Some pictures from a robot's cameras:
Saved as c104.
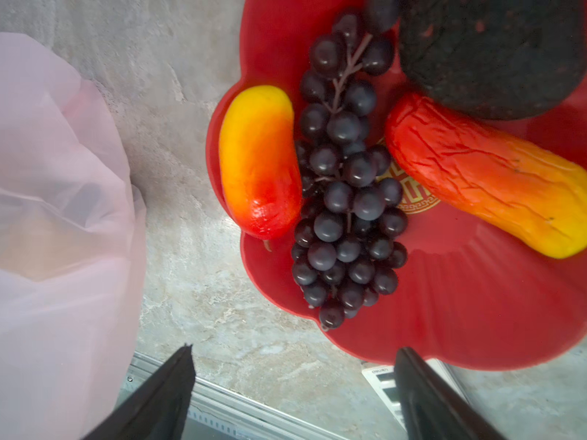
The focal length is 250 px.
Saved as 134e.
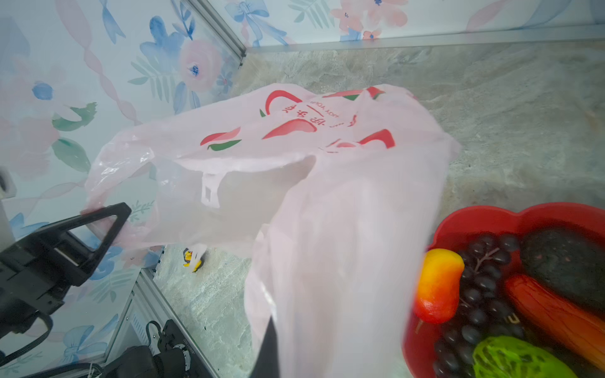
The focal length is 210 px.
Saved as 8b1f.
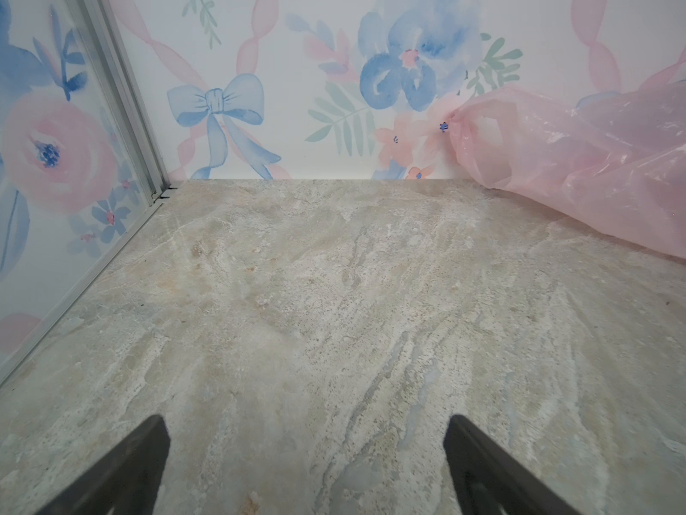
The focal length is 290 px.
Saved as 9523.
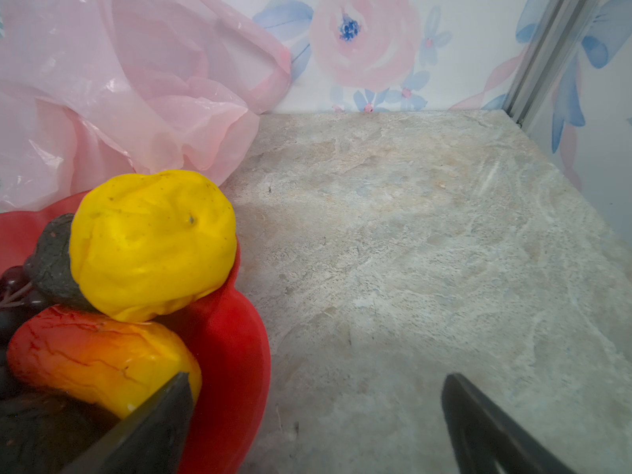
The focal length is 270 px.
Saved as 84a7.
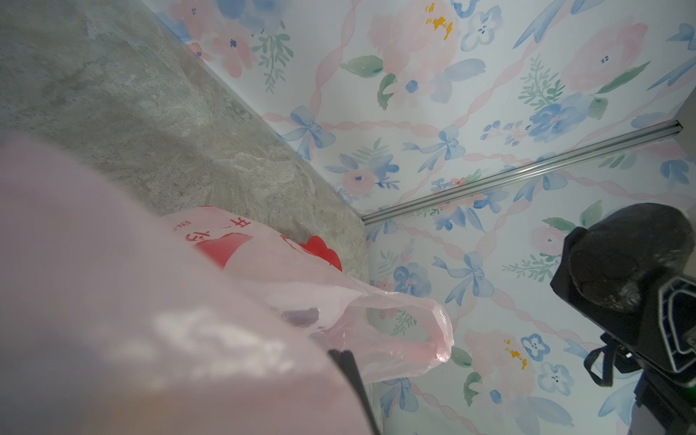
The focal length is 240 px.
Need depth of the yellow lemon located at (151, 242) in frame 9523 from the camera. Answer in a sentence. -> From where the picture was taken, the yellow lemon located at (151, 242) in frame 9523 is about 4 inches away.
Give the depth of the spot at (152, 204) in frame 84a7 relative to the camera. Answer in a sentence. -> The spot at (152, 204) in frame 84a7 sits 13 inches from the camera.
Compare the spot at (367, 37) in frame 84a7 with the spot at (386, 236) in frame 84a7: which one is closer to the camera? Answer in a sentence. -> Between the spot at (386, 236) in frame 84a7 and the spot at (367, 37) in frame 84a7, the nearer to the camera turns out to be the spot at (367, 37) in frame 84a7.
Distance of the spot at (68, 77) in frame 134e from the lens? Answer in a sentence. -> The distance between the lens and the spot at (68, 77) in frame 134e is 17 inches.
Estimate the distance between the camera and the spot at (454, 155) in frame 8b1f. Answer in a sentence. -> As far as I can tell, the spot at (454, 155) in frame 8b1f is 18 inches from the camera.
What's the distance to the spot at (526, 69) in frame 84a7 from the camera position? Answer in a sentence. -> The depth of the spot at (526, 69) in frame 84a7 is 21 inches.
